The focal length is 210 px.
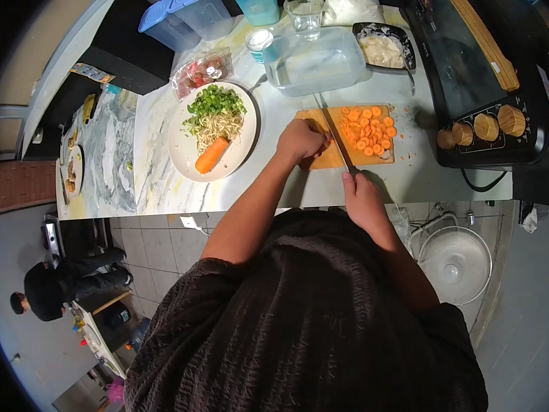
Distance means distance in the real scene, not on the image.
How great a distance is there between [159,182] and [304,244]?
461mm

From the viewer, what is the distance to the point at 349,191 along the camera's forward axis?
36.7 cm

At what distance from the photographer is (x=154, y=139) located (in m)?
0.542

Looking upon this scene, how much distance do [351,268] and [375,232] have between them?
0.299 ft

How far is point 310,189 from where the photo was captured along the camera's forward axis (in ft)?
1.499

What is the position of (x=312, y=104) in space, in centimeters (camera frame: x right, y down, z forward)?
(8.1, -23.1, 43.5)

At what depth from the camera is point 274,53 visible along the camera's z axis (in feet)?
1.284

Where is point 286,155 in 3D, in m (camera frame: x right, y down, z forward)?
(0.019, -0.082, 0.337)

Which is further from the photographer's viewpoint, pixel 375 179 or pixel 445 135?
pixel 375 179

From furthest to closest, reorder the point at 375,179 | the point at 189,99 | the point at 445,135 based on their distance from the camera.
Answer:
the point at 189,99
the point at 375,179
the point at 445,135

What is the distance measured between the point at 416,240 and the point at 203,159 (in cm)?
140.6

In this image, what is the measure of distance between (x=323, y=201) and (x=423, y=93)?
37.6cm

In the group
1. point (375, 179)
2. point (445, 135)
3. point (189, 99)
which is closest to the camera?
point (445, 135)

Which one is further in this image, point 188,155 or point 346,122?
point 188,155

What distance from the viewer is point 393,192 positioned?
414 mm

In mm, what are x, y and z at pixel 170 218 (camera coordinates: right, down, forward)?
(-905, 98, 1665)

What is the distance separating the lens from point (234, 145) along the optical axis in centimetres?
47.6

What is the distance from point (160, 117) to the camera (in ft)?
1.744

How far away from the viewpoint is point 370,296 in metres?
0.217

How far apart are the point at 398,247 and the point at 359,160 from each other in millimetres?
201

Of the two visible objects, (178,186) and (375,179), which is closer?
(375,179)

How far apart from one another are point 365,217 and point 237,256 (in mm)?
221

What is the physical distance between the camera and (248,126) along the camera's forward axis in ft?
1.504
